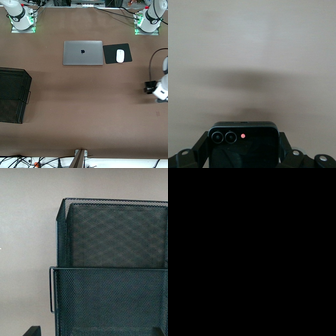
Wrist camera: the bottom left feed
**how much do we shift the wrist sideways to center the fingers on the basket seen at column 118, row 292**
right 35 millimeters

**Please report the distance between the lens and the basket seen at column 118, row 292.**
478 millimeters

